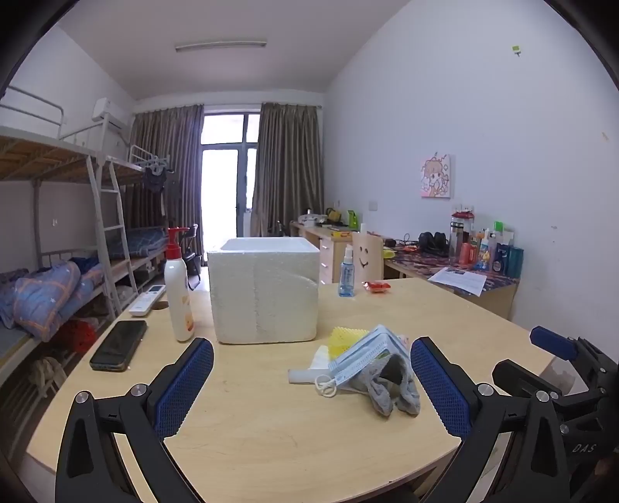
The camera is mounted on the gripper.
* **the yellow sponge located at (x=344, y=336) distance from viewpoint:** 38.7cm.
* **the lotion pump bottle located at (x=178, y=286) distance from viewpoint:** 35.5cm.
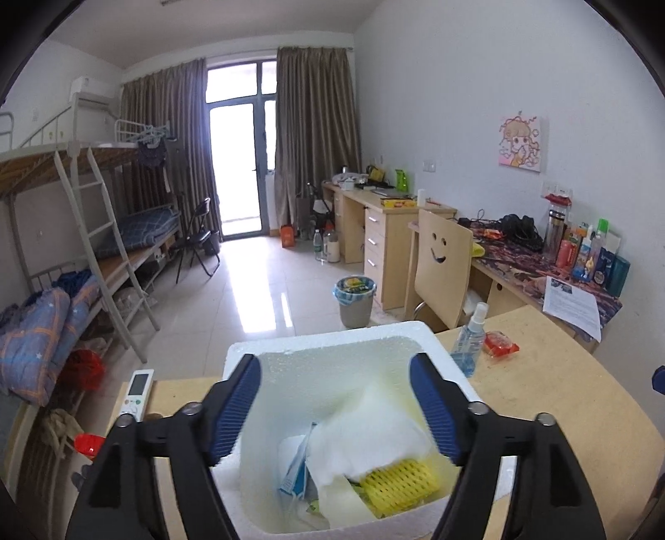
* **the white folded cloth located at (x=369, y=435) distance from viewpoint:** 20.6cm.
* **the blue-and-white packet located at (x=295, y=469) distance from viewpoint:** 20.1cm.
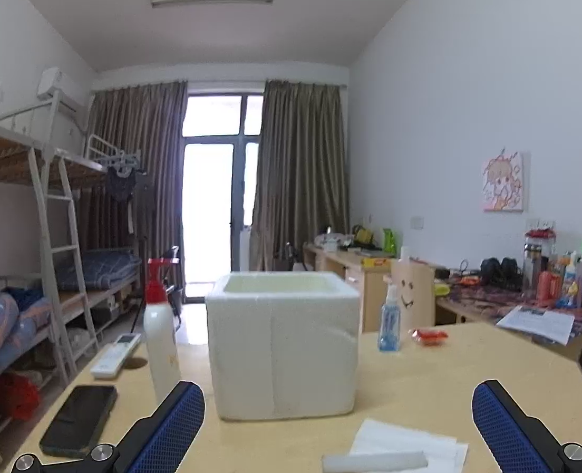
* **the folded white tissue located at (x=412, y=446) distance from viewpoint:** 27.7cm.
* **the white lotion pump bottle located at (x=161, y=337) distance from viewpoint:** 35.6cm.
